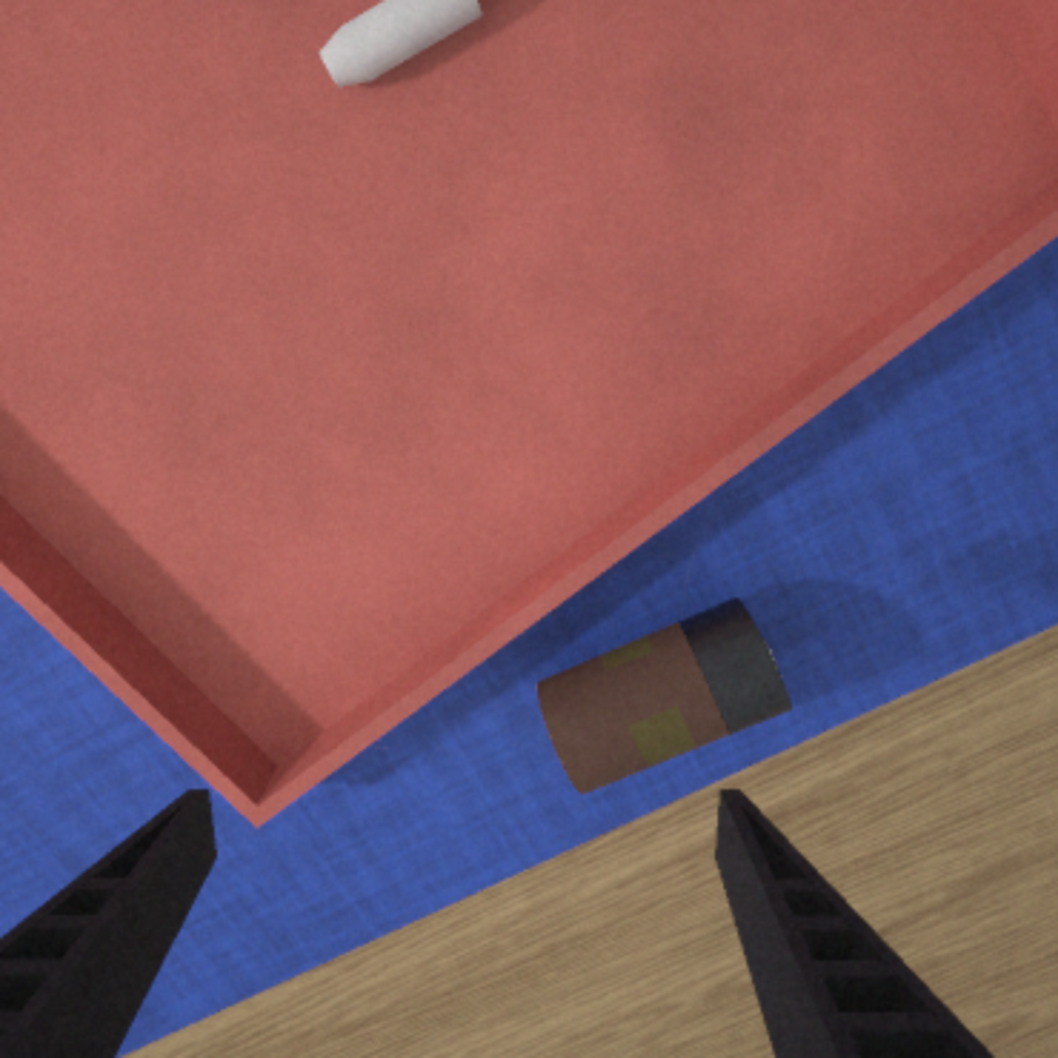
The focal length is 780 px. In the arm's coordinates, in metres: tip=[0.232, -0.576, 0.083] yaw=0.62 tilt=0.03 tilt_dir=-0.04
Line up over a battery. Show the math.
Battery: at (661, 696)
Going straight down, the gripper lands at: (487, 574)
Offset right in the picture ≈ 0.045 m
Offset up in the picture ≈ -0.023 m
Picture right, in the arm's axes = (cos(yaw), sin(yaw)) = (cos(0.62), sin(0.62)) = (0.814, 0.581)
Picture up, in the arm's axes = (-sin(yaw), cos(yaw)) = (-0.581, 0.814)
Move = offset right * picture right + offset up * picture up = 0.045 * (0.814, 0.581) + (-0.023) * (-0.581, 0.814) = (0.050, 0.007) m
Target = tip + move = (0.232, -0.576) + (0.050, 0.007) = (0.282, -0.569) m
Length of the move = sqrt(0.050^2 + 0.007^2) = 0.050 m
Lined up before the move (within 0.02 m)? 0.050 >= 0.02, so no
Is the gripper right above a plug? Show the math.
Plug: at (410, 21)
Going straight down, the gripper lands at: (487, 574)
Offset right in the picture ≈ -0.015 m
Offset up in the picture ≈ 0.134 m
Picture right, in the arm's axes = (cos(yaw), sin(yaw)) = (cos(0.62), sin(0.62)) = (0.814, 0.581)
Picture up, in the arm's axes = (-sin(yaw), cos(yaw)) = (-0.581, 0.814)
Move = offset right * picture right + offset up * picture up = -0.015 * (0.814, 0.581) + 0.134 * (-0.581, 0.814) = (-0.090, 0.100) m
Target = tip + move = (0.232, -0.576) + (-0.090, 0.100) = (0.142, -0.476) m
Length of the move = sqrt((-0.090)^2 + 0.100^2) = 0.135 m
Lined up (within 0.02 m)? 0.135 >= 0.02, so no
